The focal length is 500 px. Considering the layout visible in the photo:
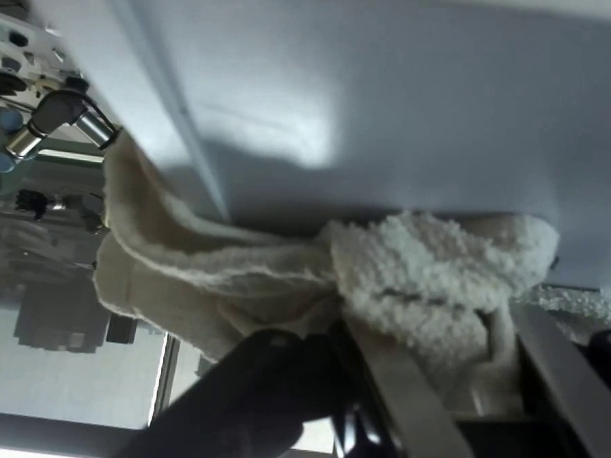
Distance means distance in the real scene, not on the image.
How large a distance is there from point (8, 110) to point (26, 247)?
225.1cm

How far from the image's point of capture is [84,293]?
11.125 feet

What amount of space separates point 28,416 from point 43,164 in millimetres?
1737

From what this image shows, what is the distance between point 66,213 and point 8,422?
1731 millimetres

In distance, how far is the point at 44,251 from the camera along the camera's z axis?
347.0 centimetres

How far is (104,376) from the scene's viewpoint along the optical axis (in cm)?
324.7

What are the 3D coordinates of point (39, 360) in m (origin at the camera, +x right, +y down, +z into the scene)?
(-1.706, 0.846, 3.275)

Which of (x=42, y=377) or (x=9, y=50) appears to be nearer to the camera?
(x=9, y=50)

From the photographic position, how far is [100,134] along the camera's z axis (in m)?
1.564

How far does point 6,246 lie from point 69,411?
120.3cm

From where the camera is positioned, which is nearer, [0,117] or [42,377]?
[0,117]

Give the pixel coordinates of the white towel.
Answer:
(420,269)

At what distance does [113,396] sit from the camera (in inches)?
126.57

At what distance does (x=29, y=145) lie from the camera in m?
1.483

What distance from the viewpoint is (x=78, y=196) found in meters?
2.095

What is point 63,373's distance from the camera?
3.251 m

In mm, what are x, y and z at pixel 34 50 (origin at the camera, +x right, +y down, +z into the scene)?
(-909, -599, 1723)

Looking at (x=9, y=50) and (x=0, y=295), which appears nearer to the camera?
(x=9, y=50)
